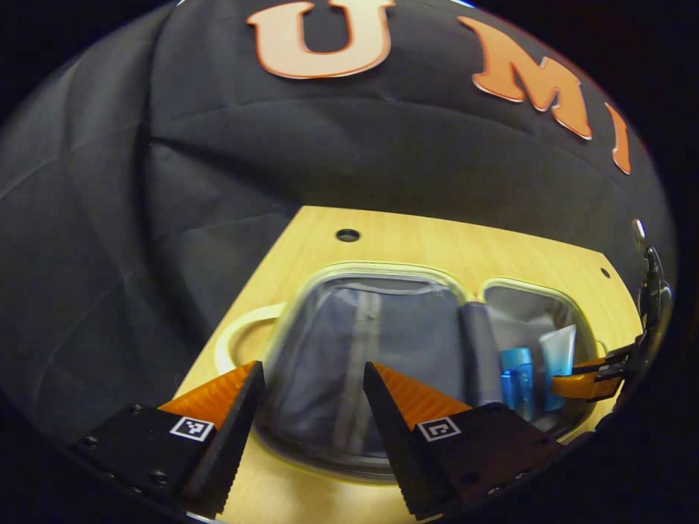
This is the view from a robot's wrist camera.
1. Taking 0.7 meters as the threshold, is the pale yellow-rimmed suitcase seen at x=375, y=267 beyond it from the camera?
no
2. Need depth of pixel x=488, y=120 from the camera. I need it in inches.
14.7 inches
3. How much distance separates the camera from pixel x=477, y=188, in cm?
51.6 centimeters
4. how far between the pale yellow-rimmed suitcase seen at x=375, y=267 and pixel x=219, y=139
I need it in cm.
51.0 centimeters
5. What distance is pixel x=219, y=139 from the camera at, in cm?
45.1 centimeters
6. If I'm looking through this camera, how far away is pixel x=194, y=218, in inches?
21.3 inches
